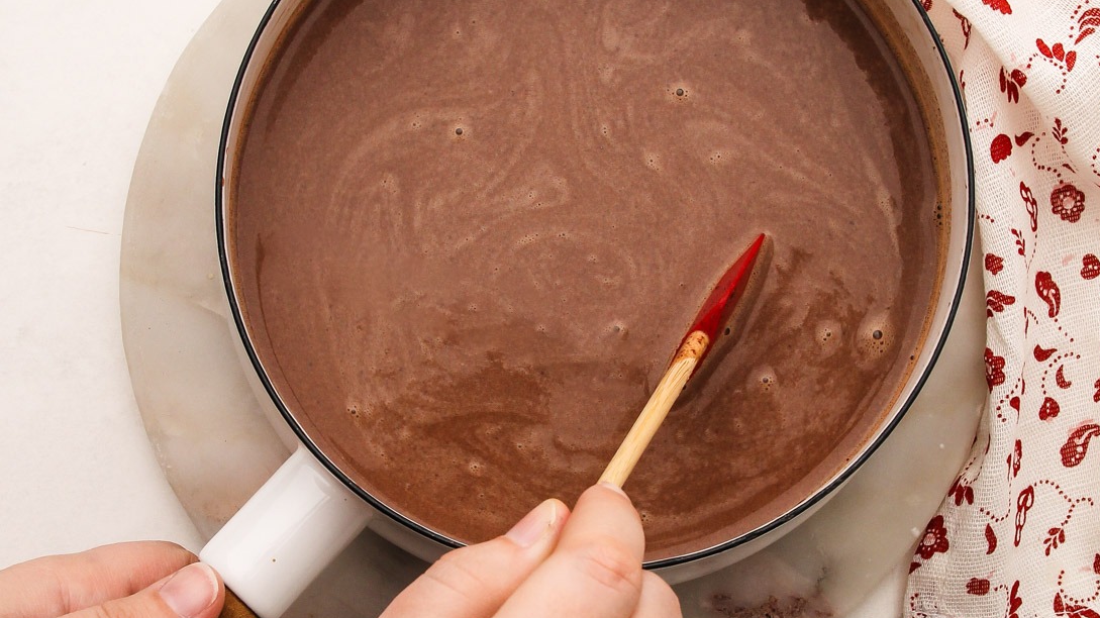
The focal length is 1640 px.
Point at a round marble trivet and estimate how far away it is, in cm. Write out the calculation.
Position in the image: (252, 446)
Edge pixels: (127, 258), (891, 563)
Span in pixels = √((891 − 127)² + (563 − 258)²) = 823 px
Physical span ≈ 21.8 cm
Distance from the camera = focal length × physical span / span in pixels = 1640 × 21.8 / 823 = 43.4 cm
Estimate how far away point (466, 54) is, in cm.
42.8
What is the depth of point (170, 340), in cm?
43.3
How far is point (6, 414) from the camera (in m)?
0.455
